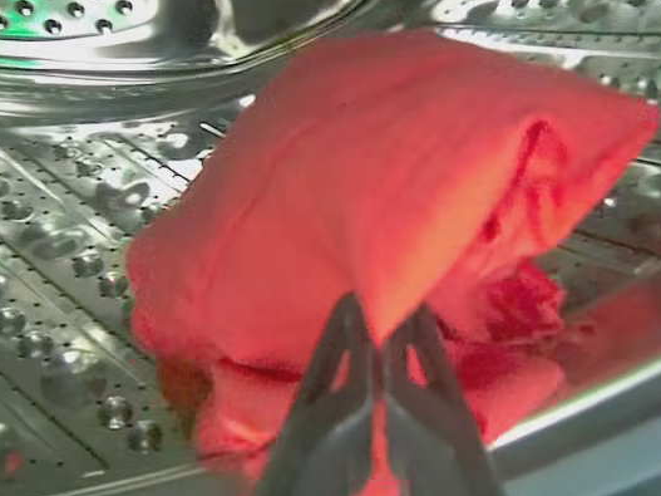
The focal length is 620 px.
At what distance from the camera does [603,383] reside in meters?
0.140

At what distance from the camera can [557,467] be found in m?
0.142

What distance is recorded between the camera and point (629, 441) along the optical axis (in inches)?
5.38

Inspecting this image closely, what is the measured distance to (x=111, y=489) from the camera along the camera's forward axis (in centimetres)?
16.8

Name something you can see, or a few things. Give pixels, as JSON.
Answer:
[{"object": "bunched red garment", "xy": [371, 177]}]
